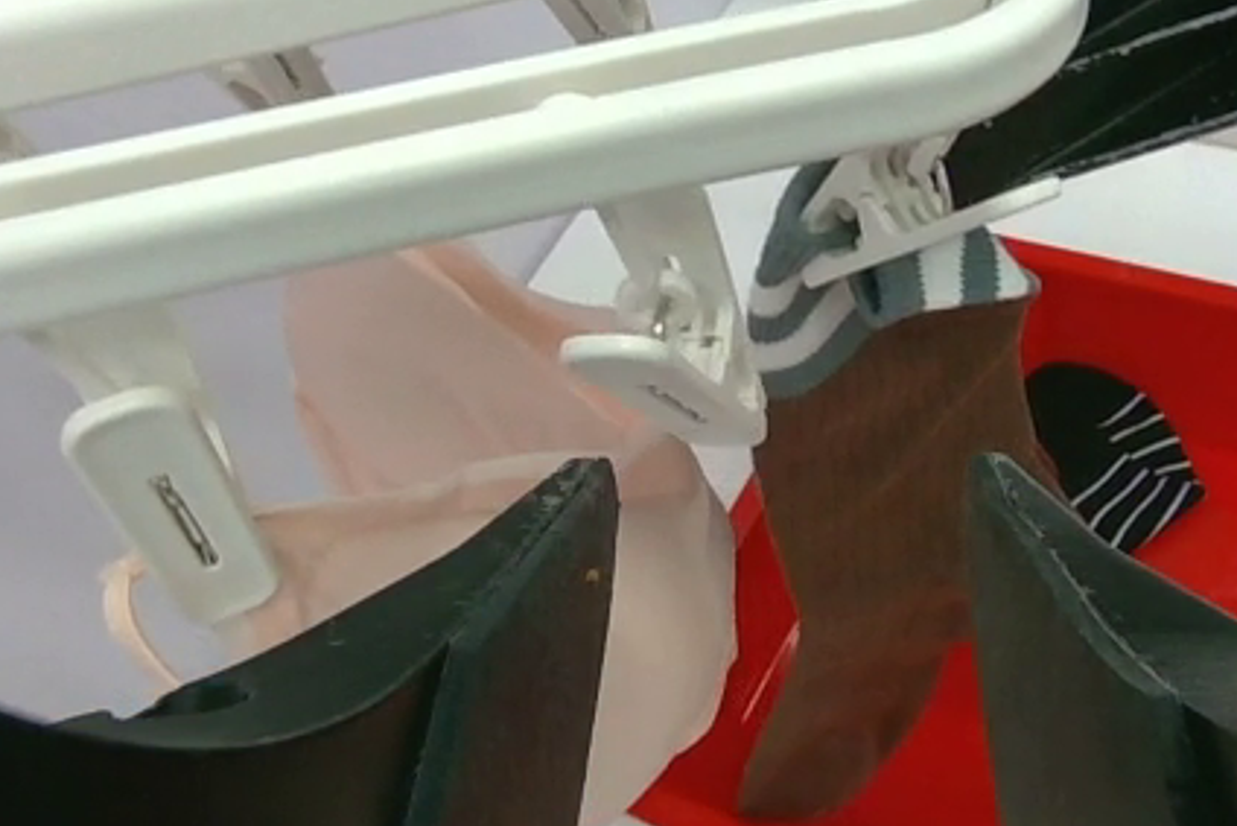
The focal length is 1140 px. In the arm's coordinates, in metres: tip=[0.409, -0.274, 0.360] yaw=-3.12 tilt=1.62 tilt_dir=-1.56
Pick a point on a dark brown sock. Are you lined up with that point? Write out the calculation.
Dark brown sock: pixel (885, 515)
Going straight down, the gripper lands: below the image
Gap right in the image ≈ -0.003 m
Gap up in the image ≈ 0.073 m
Image right, in the arm's axes = (cos(yaw), sin(yaw)) = (cos(-3.12), sin(-3.12)) = (-1.000, -0.022)
Image up, in the arm's axes = (-sin(yaw), cos(yaw)) = (0.022, -1.000)
Move = gap right × image right + gap up × image up = -0.003 × (-1.000, -0.022) + 0.073 × (0.022, -1.000) = (0.005, -0.073) m
New position = tip + move = (0.409, -0.274) + (0.005, -0.073) = (0.414, -0.347) m
Distance to move = √(0.005² + (-0.073)²) = 0.073 m
Lined up (within 0.02 m)? 0.073 ≥ 0.02, so no
